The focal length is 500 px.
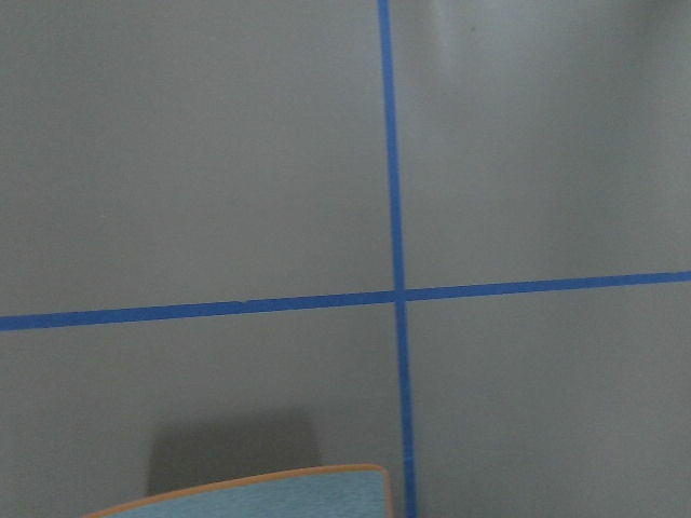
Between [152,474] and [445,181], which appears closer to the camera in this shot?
[152,474]

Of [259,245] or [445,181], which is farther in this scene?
[445,181]

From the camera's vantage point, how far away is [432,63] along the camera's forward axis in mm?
465

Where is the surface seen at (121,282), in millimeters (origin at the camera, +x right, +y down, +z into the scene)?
(-169, 16, 378)

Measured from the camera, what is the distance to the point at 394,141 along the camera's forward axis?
44.8 centimetres

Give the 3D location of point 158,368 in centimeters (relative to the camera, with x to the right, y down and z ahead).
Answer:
(-14.2, 8.2, 38.0)

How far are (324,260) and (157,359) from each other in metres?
0.15

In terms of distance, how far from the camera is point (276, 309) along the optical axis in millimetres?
408

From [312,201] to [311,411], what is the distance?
17.4 centimetres

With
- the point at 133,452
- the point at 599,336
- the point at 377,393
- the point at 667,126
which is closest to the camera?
the point at 133,452

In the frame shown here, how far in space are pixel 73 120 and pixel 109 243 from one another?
0.10m

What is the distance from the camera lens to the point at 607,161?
510 millimetres

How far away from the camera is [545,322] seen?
475mm

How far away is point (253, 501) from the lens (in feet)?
1.12

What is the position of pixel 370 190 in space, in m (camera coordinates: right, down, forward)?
(0.022, -0.062, 0.438)

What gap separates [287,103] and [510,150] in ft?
0.71

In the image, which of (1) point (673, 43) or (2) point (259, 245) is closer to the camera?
(2) point (259, 245)

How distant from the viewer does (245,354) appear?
1.307ft

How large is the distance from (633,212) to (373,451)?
35.7cm

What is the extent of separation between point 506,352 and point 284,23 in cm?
35.3

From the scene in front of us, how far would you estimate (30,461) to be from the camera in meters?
0.35

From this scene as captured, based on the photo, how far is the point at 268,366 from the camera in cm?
40.2

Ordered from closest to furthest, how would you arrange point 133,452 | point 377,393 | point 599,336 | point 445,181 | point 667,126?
1. point 133,452
2. point 377,393
3. point 445,181
4. point 599,336
5. point 667,126
